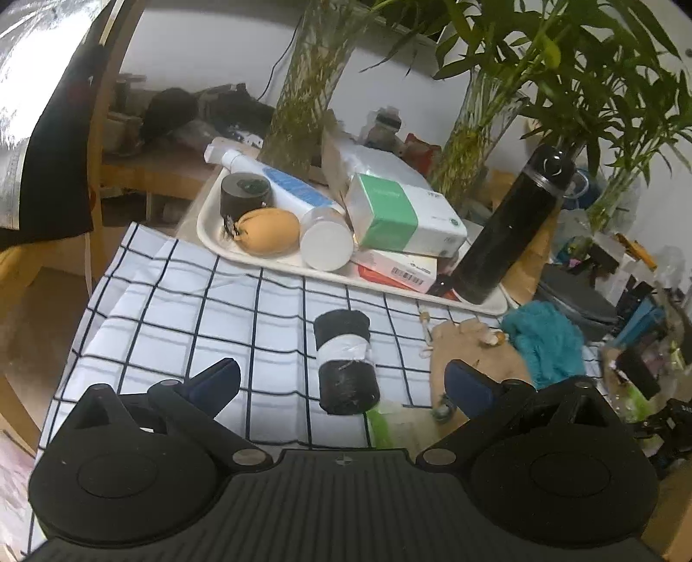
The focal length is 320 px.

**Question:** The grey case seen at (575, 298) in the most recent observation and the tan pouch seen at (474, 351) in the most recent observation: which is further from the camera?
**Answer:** The grey case

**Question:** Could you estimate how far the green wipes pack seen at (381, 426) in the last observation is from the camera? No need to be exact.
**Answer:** 0.22 metres

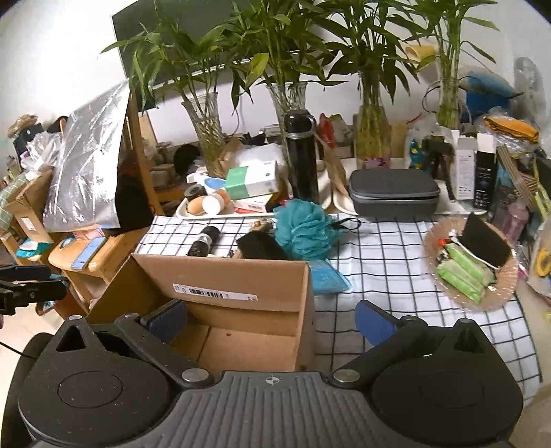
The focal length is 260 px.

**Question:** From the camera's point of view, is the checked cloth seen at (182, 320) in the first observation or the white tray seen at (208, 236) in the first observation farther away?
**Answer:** The white tray

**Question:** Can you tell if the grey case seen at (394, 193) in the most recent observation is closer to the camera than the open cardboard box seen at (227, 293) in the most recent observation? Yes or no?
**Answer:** No

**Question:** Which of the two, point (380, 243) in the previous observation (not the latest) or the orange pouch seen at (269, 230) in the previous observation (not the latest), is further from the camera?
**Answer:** Point (380, 243) in the previous observation (not the latest)

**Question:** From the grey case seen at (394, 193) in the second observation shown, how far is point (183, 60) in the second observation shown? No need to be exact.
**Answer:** 0.63 metres

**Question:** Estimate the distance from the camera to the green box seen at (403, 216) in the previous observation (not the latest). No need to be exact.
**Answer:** 0.34 metres

